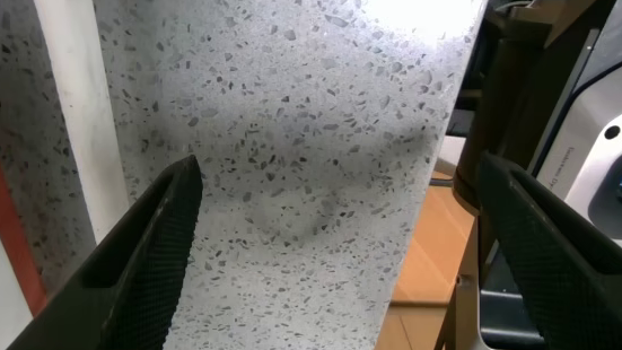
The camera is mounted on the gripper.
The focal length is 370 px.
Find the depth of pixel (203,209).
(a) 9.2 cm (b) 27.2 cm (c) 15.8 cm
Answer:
c
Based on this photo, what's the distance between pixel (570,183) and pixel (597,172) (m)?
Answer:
0.014 m
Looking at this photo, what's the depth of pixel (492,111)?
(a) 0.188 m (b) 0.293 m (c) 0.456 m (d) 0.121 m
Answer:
b
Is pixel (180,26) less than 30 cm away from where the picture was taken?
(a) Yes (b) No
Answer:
a
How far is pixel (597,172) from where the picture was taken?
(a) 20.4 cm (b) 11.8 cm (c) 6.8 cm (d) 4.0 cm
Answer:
a
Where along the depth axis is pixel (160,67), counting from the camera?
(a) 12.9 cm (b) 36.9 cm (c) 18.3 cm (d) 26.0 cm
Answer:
a
